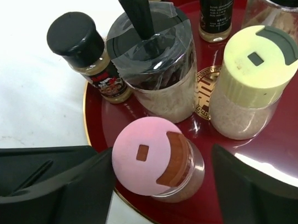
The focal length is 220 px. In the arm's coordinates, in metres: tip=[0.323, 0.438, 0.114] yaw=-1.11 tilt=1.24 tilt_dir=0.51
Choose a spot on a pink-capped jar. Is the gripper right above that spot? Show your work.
Pink-capped jar: at (146, 159)
Spot straight below the gripper: (164, 150)
Gap right in the image ≈ -0.006 m
Gap up in the image ≈ -0.010 m
Image right, in the arm's axes = (cos(yaw), sin(yaw)) = (cos(-1.11), sin(-1.11)) = (0.445, -0.896)
Image up, in the arm's axes = (-sin(yaw), cos(yaw)) = (0.896, 0.445)
Move = gap right × image right + gap up × image up = -0.006 × (0.445, -0.896) + (-0.010) × (0.896, 0.445) = (-0.012, 0.001) m
Goal = tip + move = (0.323, 0.438) + (-0.012, 0.001) = (0.311, 0.439) m
Distance to move = √((-0.012)² + 0.001²) = 0.012 m
Lined up (within 0.02 m)? 0.012 < 0.02, so yes
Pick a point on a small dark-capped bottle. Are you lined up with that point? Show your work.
Small dark-capped bottle: at (85, 49)
Spot straight below the gripper: (164, 150)
Gap right in the image ≈ -0.060 m
Gap up in the image ≈ 0.080 m
Image right, in the arm's axes = (cos(yaw), sin(yaw)) = (cos(-1.11), sin(-1.11)) = (0.445, -0.896)
Image up, in the arm's axes = (-sin(yaw), cos(yaw)) = (0.896, 0.445)
Move = gap right × image right + gap up × image up = -0.060 × (0.445, -0.896) + 0.080 × (0.896, 0.445) = (0.045, 0.089) m
Goal = tip + move = (0.323, 0.438) + (0.045, 0.089) = (0.368, 0.527) m
Distance to move = √(0.045² + 0.089²) = 0.100 m
Lined up (within 0.02 m)? 0.100 ≥ 0.02, so no
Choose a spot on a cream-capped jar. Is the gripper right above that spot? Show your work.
Cream-capped jar: at (253, 82)
Spot straight below the gripper: (164, 150)
Gap right in the image ≈ 0.058 m
Gap up in the image ≈ 0.032 m
Image right, in the arm's axes = (cos(yaw), sin(yaw)) = (cos(-1.11), sin(-1.11)) = (0.445, -0.896)
Image up, in the arm's axes = (-sin(yaw), cos(yaw)) = (0.896, 0.445)
Move = gap right × image right + gap up × image up = 0.058 × (0.445, -0.896) + 0.032 × (0.896, 0.445) = (0.054, -0.038) m
Goal = tip + move = (0.323, 0.438) + (0.054, -0.038) = (0.377, 0.400) m
Distance to move = √(0.054² + (-0.038)²) = 0.066 m
Lined up (within 0.02 m)? 0.066 ≥ 0.02, so no
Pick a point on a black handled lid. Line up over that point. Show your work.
Black handled lid: at (151, 60)
Spot straight below the gripper: (164, 150)
Gap right in the image ≈ -0.002 m
Gap up in the image ≈ 0.054 m
Image right, in the arm's axes = (cos(yaw), sin(yaw)) = (cos(-1.11), sin(-1.11)) = (0.445, -0.896)
Image up, in the arm's axes = (-sin(yaw), cos(yaw)) = (0.896, 0.445)
Move = gap right × image right + gap up × image up = -0.002 × (0.445, -0.896) + 0.054 × (0.896, 0.445) = (0.047, 0.026) m
Goal = tip + move = (0.323, 0.438) + (0.047, 0.026) = (0.370, 0.464) m
Distance to move = √(0.047² + 0.026²) = 0.054 m
Lined up before the move (within 0.02 m)? 0.054 ≥ 0.02, so no
